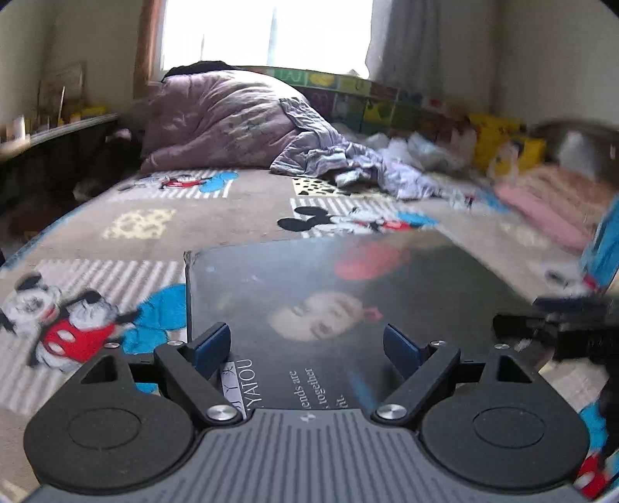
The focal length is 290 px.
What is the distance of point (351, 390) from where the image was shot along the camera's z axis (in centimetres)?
12.6

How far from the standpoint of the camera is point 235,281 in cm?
19.2

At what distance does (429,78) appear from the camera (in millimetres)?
1328

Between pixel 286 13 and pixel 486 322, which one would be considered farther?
pixel 286 13

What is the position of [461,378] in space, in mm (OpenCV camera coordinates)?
(56, 43, 87)

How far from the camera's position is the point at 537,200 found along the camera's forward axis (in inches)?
31.66

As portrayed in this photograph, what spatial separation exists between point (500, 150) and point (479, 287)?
4.943 feet

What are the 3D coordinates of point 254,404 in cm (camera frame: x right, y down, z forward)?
(-2.3, 6.4, 11.4)

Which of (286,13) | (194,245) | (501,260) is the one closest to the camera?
(194,245)

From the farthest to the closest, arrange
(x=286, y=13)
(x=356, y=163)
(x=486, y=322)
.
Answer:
(x=286, y=13) → (x=356, y=163) → (x=486, y=322)

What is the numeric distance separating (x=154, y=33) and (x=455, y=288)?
176.5 cm

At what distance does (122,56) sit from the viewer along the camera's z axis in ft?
3.446

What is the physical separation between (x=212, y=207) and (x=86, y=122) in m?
1.020

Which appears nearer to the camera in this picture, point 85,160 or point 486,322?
point 486,322

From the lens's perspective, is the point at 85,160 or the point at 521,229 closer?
the point at 521,229

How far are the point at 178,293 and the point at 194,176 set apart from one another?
572mm

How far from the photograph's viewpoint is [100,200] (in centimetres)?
63.0

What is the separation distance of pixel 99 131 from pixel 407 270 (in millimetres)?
1731

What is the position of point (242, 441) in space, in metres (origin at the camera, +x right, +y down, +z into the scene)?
(-0.013, 0.038, 0.051)

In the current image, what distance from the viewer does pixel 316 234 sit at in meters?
0.514

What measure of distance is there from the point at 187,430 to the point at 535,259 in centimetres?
74.9

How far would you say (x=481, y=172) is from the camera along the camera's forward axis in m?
1.366

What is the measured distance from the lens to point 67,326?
0.824ft
